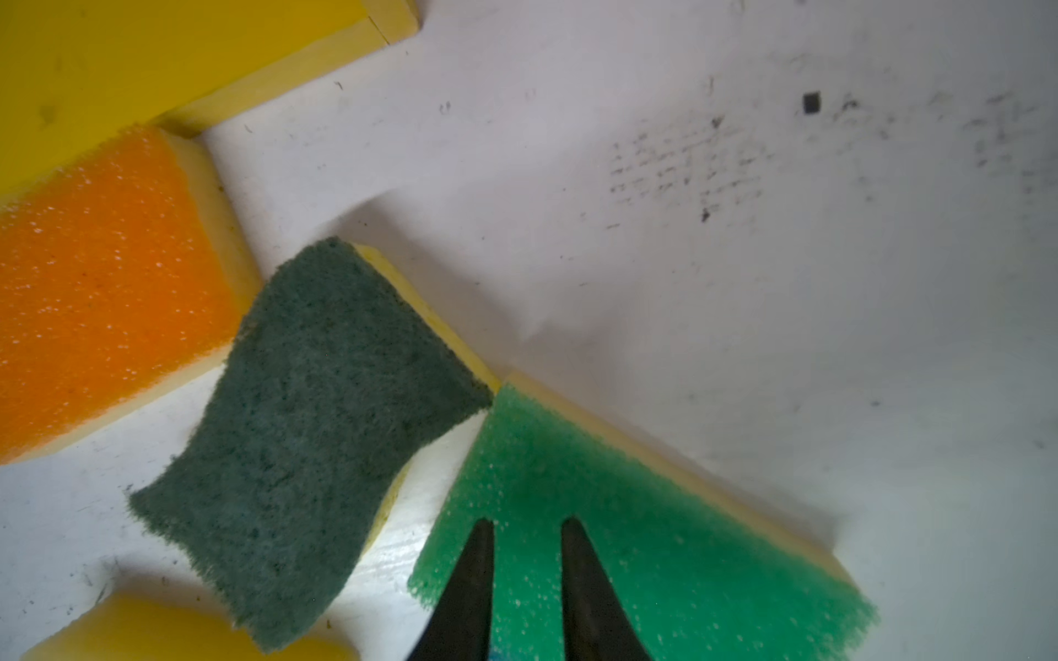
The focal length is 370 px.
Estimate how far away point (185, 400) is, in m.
0.142
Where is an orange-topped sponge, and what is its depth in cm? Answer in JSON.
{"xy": [130, 281], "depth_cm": 11.8}
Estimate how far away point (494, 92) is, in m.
0.119
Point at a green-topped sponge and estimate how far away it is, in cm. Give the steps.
Position in the image: (350, 377)
Opposite edges: (223, 373), (383, 501)
Size in the image = sqrt((383 - 223)^2 + (501 - 373)^2) = 205 px
Real size: about 6.1 cm
Depth = focal length * real size / size in the image = 370 * 6.1 / 205 = 11.0 cm
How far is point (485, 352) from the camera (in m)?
0.125
